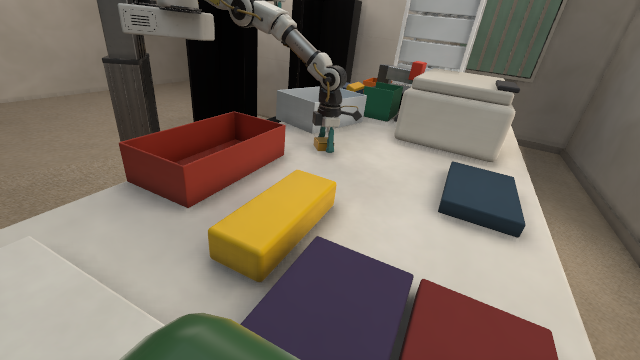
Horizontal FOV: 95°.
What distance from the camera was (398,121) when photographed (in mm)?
1035

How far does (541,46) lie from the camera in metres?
3.253

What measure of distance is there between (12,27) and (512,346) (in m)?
4.677

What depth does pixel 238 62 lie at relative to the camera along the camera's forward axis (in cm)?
272.5

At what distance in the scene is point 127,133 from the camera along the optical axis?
1115 mm

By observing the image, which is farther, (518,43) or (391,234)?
(518,43)

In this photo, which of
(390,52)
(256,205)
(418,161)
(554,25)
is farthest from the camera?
(554,25)

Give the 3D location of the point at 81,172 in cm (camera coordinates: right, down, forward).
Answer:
(-166.5, -5.2, 205.8)

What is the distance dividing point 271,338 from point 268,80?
3445mm

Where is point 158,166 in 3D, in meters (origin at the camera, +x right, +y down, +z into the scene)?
(-0.306, -0.026, 0.558)

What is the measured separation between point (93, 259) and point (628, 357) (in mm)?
1893

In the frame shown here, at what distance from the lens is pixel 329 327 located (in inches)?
13.19

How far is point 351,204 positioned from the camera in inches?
25.28

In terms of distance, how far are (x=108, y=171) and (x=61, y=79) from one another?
2.411m

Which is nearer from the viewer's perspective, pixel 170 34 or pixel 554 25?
pixel 170 34

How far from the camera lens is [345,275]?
0.408 meters

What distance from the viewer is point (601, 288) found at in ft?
5.145

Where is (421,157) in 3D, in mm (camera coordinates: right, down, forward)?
(323, -72, 939)

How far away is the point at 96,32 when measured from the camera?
12.155 feet

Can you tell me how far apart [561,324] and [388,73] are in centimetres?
124.7

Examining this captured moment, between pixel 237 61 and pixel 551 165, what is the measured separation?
3.443 m

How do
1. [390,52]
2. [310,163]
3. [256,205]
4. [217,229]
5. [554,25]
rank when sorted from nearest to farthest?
[217,229] < [256,205] < [310,163] < [390,52] < [554,25]

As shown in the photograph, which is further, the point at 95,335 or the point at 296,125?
the point at 296,125
